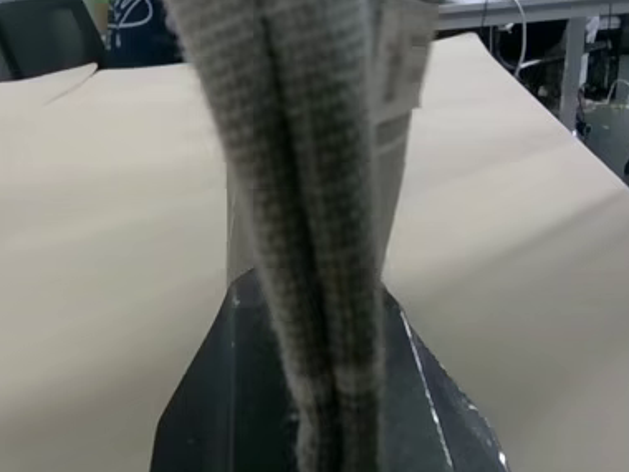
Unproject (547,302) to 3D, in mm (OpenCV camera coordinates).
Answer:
(77, 22, 224)

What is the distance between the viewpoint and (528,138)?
1.280ft

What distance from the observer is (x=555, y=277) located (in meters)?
0.239

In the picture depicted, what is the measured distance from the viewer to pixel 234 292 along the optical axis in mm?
82

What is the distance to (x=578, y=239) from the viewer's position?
0.873ft

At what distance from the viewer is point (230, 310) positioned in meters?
0.079

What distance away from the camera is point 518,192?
316 millimetres

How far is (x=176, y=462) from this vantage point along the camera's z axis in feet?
0.205

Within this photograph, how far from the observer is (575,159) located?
34.9cm

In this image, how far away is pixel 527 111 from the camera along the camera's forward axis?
44.2 centimetres
